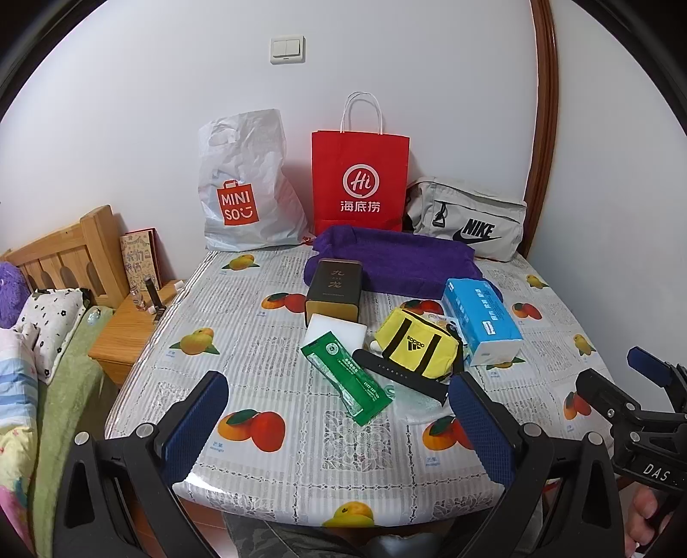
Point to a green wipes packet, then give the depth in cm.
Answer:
(344,380), 31.8 cm

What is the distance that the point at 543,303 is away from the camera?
1.612 feet

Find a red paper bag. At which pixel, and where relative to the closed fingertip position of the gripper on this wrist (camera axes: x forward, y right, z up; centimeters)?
(360, 180), offset (44.5, 4.9, 30.9)

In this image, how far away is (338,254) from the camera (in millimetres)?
592

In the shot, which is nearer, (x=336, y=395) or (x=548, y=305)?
(x=336, y=395)

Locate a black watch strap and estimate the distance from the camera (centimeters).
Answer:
(399,378), 31.3 centimeters

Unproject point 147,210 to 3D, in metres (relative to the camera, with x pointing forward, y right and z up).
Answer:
(0.671, -0.639, 0.290)

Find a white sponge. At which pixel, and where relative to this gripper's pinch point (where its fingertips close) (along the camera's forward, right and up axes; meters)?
(339,329), offset (0.229, 0.001, -0.008)

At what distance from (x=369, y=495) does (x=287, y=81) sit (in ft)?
2.740

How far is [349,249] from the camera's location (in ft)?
2.022

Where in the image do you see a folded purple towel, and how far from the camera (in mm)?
(395, 262), 581 mm

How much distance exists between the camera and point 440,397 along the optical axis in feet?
0.966

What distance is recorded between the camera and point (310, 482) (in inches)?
9.01

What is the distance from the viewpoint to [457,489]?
21.4cm

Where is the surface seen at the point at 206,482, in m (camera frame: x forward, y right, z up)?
(0.210, -0.146, -0.203)

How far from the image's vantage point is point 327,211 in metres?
0.628

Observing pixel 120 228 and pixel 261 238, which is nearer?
pixel 261 238

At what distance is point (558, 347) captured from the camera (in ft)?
1.243

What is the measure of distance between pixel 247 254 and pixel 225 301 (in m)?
0.171

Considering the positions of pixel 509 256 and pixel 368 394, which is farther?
pixel 509 256

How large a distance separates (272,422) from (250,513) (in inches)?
4.65

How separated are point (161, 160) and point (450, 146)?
0.862 metres

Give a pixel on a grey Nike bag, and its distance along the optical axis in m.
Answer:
[468,219], 0.588 m
